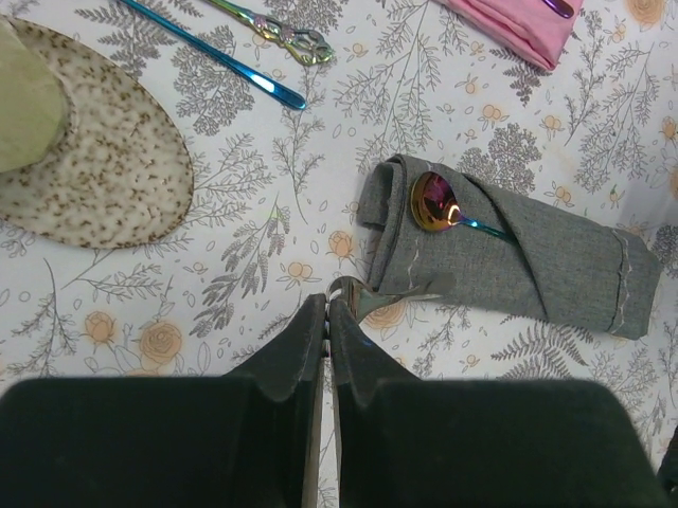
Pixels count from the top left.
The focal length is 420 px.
The surface at 517,93 sits 13.4 inches from the camera.
From the camera's viewpoint, the closer of the surface at 586,124 and the surface at 32,116 is the surface at 32,116.
The image puts the surface at 106,262 at a depth of 10.6 inches.
Along the camera's viewing axis, the surface at 79,57 is 10.0 inches out.
The straight-line distance between the surface at 517,93 and the surface at 32,116 is 13.4 inches.
Along the camera's viewing axis, the surface at 108,72 is 10.2 inches out.
The surface at 107,74 has a depth from the camera of 10.2 inches.
